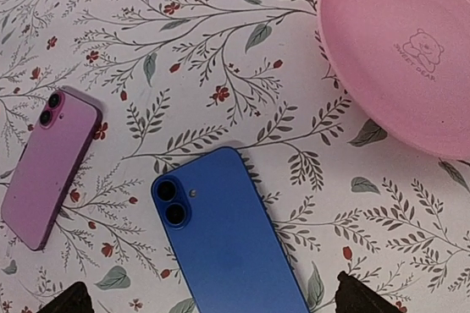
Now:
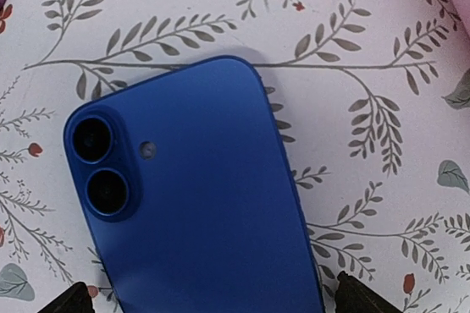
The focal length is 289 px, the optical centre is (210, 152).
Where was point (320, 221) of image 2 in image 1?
[280, 219]
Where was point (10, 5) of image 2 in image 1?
[106, 123]
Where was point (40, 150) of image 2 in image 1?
[136, 200]
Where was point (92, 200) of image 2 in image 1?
[168, 219]
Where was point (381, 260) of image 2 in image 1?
[322, 238]
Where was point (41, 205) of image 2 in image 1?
[138, 228]
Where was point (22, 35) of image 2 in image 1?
[117, 140]
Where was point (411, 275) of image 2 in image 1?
[347, 247]
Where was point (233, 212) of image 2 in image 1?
[234, 217]
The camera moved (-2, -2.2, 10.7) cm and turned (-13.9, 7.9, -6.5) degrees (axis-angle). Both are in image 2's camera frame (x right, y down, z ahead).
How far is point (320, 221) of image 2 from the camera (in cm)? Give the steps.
Match in image 1: (280, 219)
Lens distortion: too large to triangulate
Depth by eye ≈ 9.4 cm
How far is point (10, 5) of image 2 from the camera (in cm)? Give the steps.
Match in image 1: (106, 123)
Lens distortion: too large to triangulate
Depth by eye ≈ 10.1 cm
